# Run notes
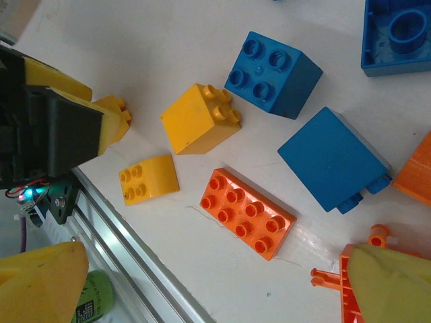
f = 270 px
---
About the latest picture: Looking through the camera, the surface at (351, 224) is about 0.144 metres away.
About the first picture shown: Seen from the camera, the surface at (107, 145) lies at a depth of 0.211 metres.
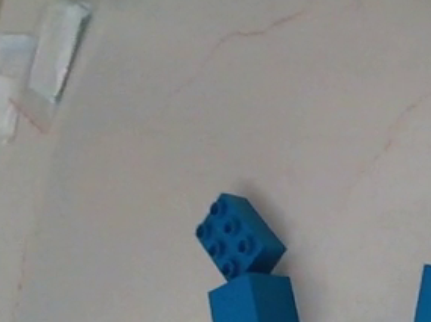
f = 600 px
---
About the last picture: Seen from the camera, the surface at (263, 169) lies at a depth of 0.346 metres.
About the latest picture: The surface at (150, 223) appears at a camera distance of 0.419 metres.
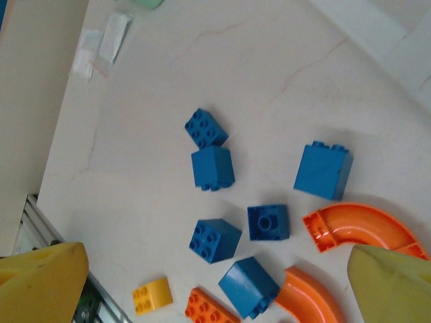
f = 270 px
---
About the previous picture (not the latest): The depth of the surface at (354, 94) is 0.307 metres.
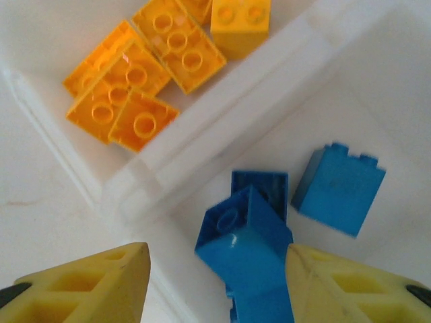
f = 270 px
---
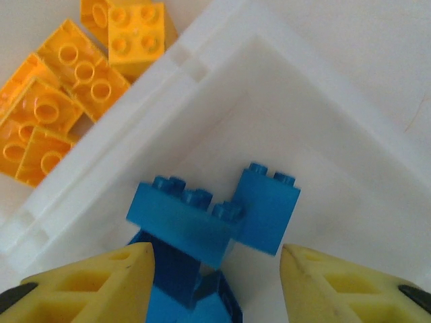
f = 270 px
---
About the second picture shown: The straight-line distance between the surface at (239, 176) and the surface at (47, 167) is 0.251 metres.
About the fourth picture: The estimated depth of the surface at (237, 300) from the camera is 0.135 metres.
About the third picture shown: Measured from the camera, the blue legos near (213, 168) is 0.272 metres away.
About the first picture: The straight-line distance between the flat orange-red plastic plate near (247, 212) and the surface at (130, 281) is 0.171 metres.
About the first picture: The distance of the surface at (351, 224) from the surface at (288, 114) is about 0.070 metres.
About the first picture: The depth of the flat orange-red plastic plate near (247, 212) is 0.168 metres.
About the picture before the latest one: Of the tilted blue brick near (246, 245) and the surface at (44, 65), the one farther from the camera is the surface at (44, 65).
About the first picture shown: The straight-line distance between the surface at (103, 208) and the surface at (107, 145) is 0.109 metres.
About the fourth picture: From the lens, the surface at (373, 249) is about 0.161 metres away.
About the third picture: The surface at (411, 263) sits 0.075 metres from the camera.
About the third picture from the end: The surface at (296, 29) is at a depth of 0.269 metres.
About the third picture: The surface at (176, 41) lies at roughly 0.387 metres from the camera.
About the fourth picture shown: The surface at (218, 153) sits 0.105 metres from the camera.
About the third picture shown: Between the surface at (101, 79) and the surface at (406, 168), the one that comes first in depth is the surface at (406, 168).
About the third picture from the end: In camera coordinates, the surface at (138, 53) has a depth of 0.444 metres.
